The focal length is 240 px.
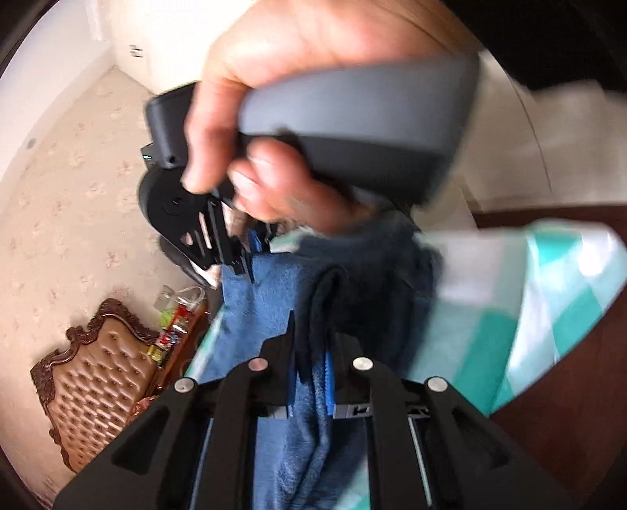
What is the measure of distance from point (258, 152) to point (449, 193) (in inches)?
37.89

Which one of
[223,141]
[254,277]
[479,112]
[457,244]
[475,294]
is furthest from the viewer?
[479,112]

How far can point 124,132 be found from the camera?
1135 millimetres

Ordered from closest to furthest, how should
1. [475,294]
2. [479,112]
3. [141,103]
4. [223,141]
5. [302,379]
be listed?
[223,141], [302,379], [475,294], [479,112], [141,103]

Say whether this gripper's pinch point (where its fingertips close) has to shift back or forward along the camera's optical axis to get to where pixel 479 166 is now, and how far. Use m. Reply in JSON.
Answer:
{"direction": "forward", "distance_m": 0.523}

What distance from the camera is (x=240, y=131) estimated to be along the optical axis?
6.7cm

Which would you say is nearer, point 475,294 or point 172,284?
point 475,294

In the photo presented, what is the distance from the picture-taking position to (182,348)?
39.80 inches

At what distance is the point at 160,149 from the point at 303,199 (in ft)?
0.225

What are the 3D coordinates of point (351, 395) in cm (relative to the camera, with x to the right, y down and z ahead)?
(1.2, 4.1, 6.3)

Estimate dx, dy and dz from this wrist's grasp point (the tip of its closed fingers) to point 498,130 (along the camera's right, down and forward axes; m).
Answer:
(0.565, -0.421, 0.358)

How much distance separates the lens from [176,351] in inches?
40.21

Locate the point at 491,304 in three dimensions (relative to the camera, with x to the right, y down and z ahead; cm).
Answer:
(10.3, 2.6, 10.8)

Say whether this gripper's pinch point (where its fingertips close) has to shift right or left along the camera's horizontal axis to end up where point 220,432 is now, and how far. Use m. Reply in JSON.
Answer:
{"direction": "left", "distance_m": 0.021}

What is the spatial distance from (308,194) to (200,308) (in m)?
1.213

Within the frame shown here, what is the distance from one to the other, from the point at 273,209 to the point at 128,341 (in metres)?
1.659

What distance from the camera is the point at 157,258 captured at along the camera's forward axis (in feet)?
4.354

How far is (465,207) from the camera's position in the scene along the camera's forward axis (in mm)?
714

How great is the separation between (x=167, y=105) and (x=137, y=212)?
1612mm

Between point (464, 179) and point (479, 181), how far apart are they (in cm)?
6.1

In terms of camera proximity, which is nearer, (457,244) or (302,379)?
(302,379)

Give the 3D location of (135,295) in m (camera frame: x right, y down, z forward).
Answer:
(-1.140, 0.238, 1.250)

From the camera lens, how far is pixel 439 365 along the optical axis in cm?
11.0

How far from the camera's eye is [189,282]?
128.8 centimetres

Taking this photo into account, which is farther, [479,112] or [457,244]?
[479,112]

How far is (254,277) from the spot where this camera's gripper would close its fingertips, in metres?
0.082

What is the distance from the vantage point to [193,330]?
1.047 meters
